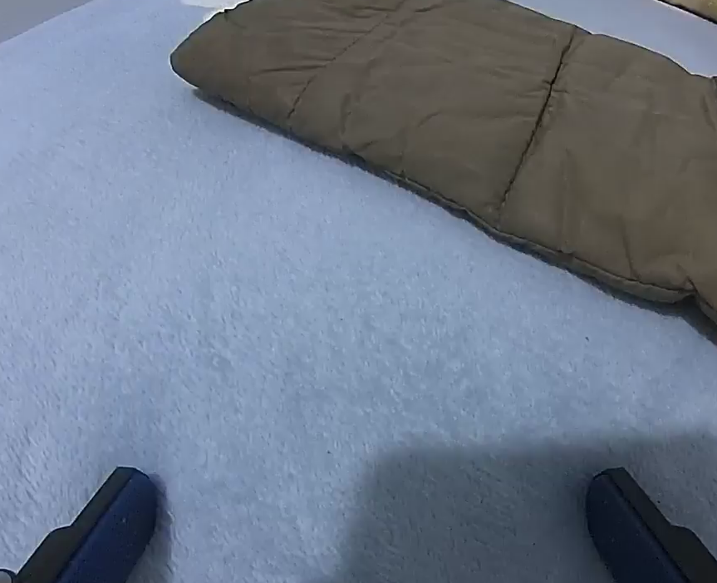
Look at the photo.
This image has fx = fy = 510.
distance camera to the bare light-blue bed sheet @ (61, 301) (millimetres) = 126
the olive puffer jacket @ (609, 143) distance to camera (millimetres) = 134
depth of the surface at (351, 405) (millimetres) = 104
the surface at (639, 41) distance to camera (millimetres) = 253
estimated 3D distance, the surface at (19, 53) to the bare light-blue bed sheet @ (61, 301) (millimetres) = 293
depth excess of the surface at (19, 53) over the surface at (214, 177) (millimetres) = 129
